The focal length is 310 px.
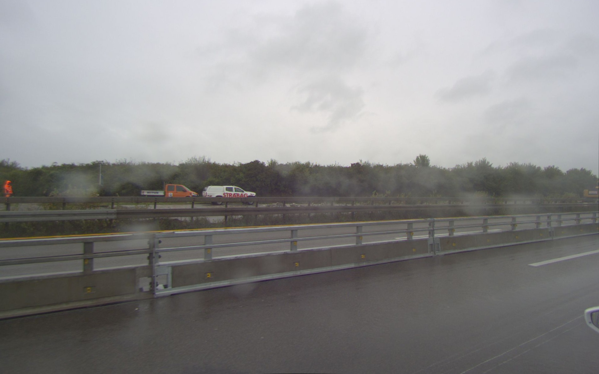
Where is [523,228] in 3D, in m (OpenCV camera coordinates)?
(7.06, 1.25, 9.62)

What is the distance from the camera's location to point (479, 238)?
29.6ft

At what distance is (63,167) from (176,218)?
44.9m

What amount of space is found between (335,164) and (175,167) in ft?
77.6

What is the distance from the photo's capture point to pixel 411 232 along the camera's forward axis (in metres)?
6.84

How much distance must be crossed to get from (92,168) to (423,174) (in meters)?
53.0

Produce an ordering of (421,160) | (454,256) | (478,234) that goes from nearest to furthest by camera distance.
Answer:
(454,256)
(478,234)
(421,160)

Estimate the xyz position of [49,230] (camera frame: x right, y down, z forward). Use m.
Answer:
(-7.84, 1.31, 9.70)

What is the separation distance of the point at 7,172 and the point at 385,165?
5914cm

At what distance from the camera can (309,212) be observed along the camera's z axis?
1459cm

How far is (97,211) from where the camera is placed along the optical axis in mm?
10169

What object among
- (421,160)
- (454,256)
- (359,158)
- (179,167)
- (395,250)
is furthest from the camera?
(421,160)

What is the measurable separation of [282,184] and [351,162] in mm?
12311

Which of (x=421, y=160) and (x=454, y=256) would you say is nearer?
(x=454, y=256)

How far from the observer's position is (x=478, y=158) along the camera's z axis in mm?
66107

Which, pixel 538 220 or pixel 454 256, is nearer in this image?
pixel 454 256

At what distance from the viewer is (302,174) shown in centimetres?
4648

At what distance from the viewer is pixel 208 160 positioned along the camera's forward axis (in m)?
45.2

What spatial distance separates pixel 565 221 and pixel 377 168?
39.5 meters

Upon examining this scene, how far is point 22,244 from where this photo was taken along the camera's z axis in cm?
751

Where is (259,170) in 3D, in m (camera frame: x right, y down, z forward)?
(-5.72, -2.36, 44.40)

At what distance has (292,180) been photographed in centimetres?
4606

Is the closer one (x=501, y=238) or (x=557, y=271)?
(x=501, y=238)
